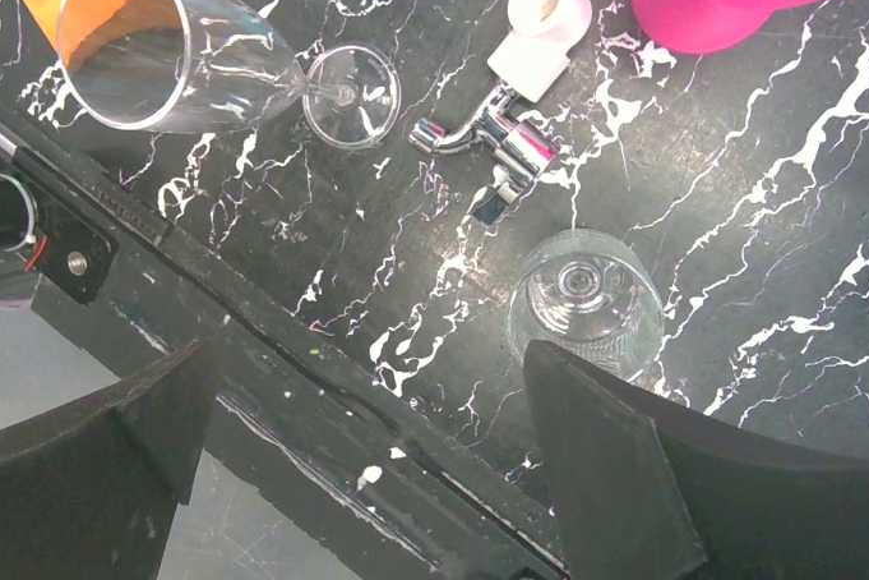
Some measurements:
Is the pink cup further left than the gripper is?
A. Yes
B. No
B. No
